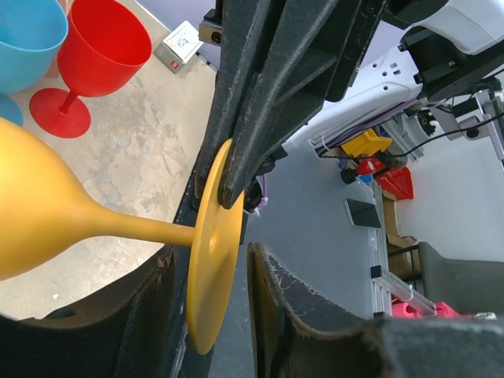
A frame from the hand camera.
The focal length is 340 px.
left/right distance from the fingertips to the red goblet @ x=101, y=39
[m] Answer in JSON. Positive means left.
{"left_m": 0.139}
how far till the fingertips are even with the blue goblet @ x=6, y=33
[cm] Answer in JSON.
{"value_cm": 24.9}
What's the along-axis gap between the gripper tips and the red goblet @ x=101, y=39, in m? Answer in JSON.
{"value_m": 0.292}
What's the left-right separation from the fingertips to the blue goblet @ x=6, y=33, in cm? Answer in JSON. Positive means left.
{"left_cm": 21.3}
